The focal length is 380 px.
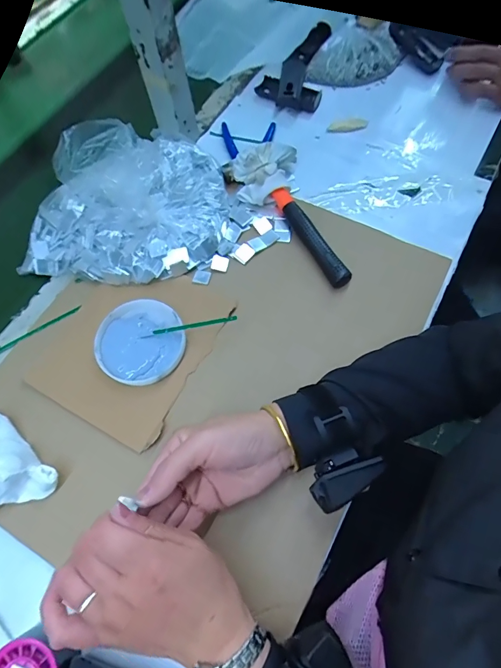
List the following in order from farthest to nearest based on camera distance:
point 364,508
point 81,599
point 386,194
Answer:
1. point 386,194
2. point 364,508
3. point 81,599

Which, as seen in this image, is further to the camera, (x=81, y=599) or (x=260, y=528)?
(x=260, y=528)

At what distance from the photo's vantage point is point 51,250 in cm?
49.6

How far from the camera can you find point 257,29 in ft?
2.171

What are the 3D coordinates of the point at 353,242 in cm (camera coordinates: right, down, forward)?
(15.4, -13.6, 56.3)

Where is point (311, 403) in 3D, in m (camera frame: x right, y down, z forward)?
(0.056, 0.064, 0.348)

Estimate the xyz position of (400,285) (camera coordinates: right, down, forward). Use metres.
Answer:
(0.245, -0.080, 0.621)

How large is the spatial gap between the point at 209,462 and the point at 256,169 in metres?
0.388

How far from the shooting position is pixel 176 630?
0.836 feet

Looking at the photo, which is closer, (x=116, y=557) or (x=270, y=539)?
(x=116, y=557)

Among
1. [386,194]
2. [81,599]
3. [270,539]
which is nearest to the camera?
[81,599]

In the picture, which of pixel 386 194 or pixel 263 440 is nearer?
pixel 263 440

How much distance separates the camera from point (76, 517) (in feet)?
1.225

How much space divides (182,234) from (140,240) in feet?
0.168

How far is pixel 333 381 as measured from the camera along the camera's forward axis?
0.363 m

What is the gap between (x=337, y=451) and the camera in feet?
1.139

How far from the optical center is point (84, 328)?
462mm

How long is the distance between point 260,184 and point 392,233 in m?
0.185

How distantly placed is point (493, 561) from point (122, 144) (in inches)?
18.95

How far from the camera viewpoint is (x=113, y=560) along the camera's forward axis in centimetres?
25.6

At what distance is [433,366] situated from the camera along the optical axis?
34.5 cm

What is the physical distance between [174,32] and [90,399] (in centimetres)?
43.5

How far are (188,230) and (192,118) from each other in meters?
0.194
